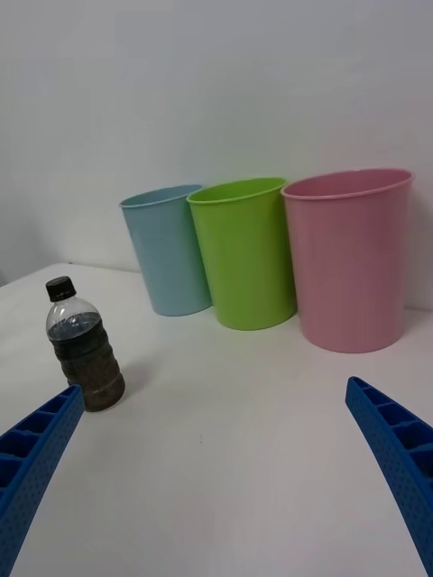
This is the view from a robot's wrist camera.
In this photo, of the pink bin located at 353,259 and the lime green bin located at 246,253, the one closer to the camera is the pink bin.
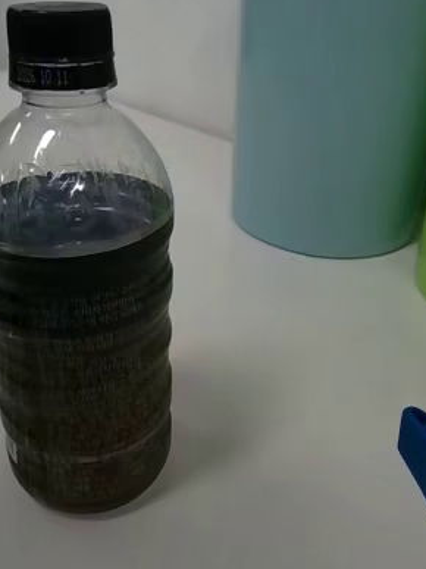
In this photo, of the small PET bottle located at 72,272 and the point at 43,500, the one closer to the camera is the small PET bottle located at 72,272.
